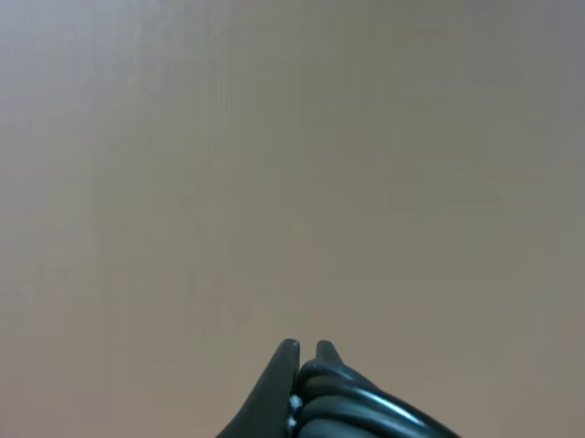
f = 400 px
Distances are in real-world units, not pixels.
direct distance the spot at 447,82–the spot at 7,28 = 46 centimetres
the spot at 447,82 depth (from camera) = 42 centimetres
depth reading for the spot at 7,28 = 41 centimetres
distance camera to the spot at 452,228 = 45 centimetres
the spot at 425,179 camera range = 44 centimetres
